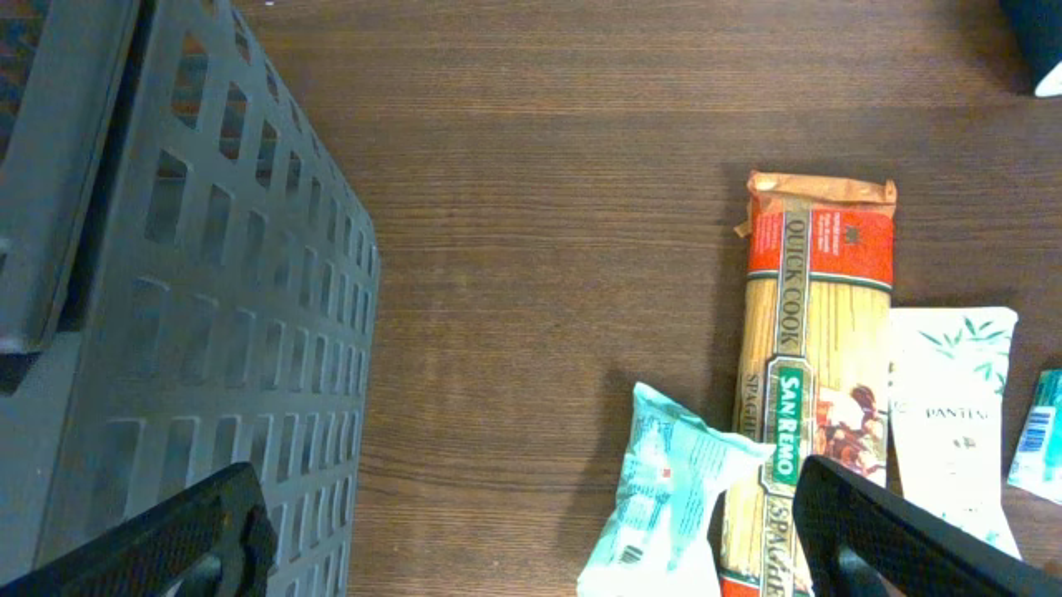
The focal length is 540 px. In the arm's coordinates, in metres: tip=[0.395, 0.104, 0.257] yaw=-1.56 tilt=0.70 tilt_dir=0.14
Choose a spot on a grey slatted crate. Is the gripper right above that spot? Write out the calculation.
Grey slatted crate: pixel (219, 347)
Going straight down, the gripper lands at: (572, 445)
Offset right in the image ≈ -0.111 m
Offset up in the image ≈ 0.036 m
Image right, in the arm's axes = (cos(yaw), sin(yaw)) = (cos(-1.56), sin(-1.56)) = (0.011, -1.000)
Image up, in the arm's axes = (-sin(yaw), cos(yaw)) = (1.000, 0.011)
Move = offset right · image right + offset up · image up = -0.111 · (0.011, -1.000) + 0.036 · (1.000, 0.011) = (0.035, 0.111) m
Target = tip + move = (0.395, 0.104) + (0.035, 0.111) = (0.430, 0.215) m
Distance to move = √(0.035² + 0.111²) = 0.116 m
Lined up (within 0.02 m)? 0.116 ≥ 0.02, so no
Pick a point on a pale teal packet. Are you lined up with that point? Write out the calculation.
Pale teal packet: pixel (687, 458)
Going straight down, the gripper lands at: (572, 445)
Offset right in the image ≈ 0.068 m
Offset up in the image ≈ -0.006 m
Image right, in the arm's axes = (cos(yaw), sin(yaw)) = (cos(-1.56), sin(-1.56)) = (0.011, -1.000)
Image up, in the arm's axes = (-sin(yaw), cos(yaw)) = (1.000, 0.011)
Move = offset right · image right + offset up · image up = 0.068 · (0.011, -1.000) + (-0.006) · (1.000, 0.011) = (-0.005, -0.068) m
Target = tip + move = (0.395, 0.104) + (-0.005, -0.068) = (0.390, 0.036) m
Distance to move = √((-0.005)² + (-0.068)²) = 0.068 m
Lined up (within 0.02 m)? 0.068 ≥ 0.02, so no
